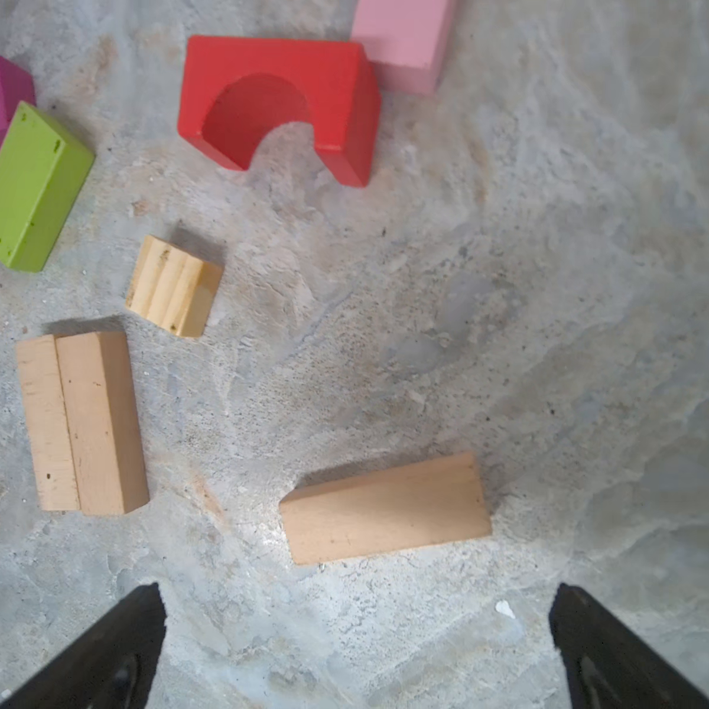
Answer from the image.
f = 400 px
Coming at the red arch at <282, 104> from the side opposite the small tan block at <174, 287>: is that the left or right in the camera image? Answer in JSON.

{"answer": "right"}

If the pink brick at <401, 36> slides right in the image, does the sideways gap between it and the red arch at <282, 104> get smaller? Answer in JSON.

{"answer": "no"}

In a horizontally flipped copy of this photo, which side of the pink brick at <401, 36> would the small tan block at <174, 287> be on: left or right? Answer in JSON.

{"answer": "right"}

